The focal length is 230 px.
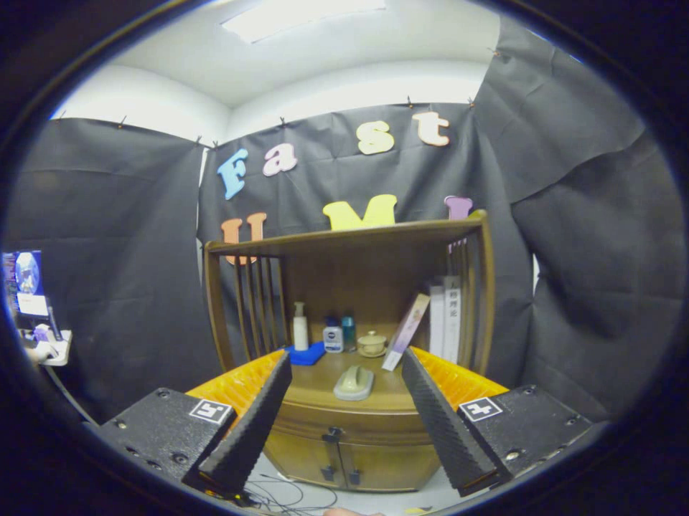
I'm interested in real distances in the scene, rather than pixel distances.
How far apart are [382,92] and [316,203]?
1.149 m

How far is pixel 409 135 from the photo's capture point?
100.8 cm

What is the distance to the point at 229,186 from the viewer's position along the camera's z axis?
1302 mm

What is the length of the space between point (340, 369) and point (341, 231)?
0.429 m

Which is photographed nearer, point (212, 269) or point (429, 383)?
point (429, 383)

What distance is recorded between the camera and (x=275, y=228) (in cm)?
117.0

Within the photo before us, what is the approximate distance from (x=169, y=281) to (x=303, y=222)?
2.916 feet

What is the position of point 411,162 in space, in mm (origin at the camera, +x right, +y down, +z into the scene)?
(319, -529, 988)

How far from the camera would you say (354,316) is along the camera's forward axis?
70.3cm

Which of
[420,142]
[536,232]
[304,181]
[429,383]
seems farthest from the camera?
[304,181]

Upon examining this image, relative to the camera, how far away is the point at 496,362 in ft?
2.574

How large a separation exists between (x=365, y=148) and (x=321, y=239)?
89.8 cm

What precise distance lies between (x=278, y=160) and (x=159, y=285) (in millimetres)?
1092

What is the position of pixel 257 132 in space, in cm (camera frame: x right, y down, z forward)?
(-62.7, -103.3, 132.6)

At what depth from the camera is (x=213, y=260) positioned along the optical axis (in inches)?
18.98

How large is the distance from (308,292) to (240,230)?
75.0 cm

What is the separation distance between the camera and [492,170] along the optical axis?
84.1cm

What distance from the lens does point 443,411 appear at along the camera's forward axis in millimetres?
69

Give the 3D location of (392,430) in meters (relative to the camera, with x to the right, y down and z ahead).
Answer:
(0.090, 0.380, 0.311)

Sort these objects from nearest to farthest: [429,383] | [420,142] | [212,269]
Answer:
[429,383] < [212,269] < [420,142]

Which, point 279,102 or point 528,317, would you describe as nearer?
point 528,317

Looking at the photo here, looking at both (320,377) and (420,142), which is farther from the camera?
(420,142)

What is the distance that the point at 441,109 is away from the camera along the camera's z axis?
0.957 m
